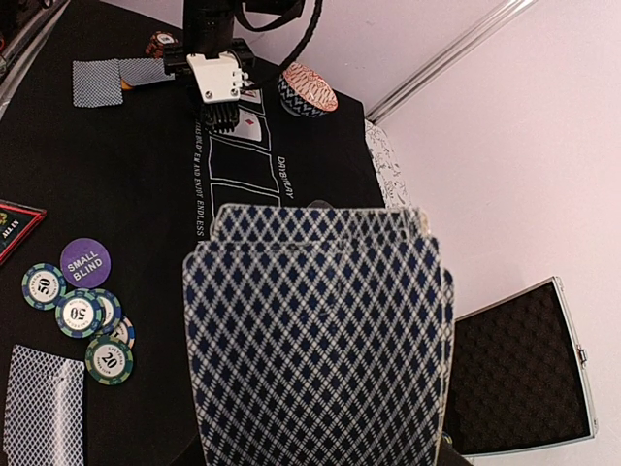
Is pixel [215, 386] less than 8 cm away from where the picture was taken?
Yes.
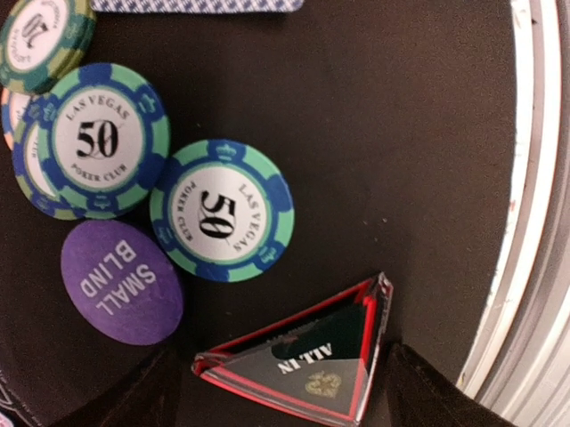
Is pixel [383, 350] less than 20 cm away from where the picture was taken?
Yes.
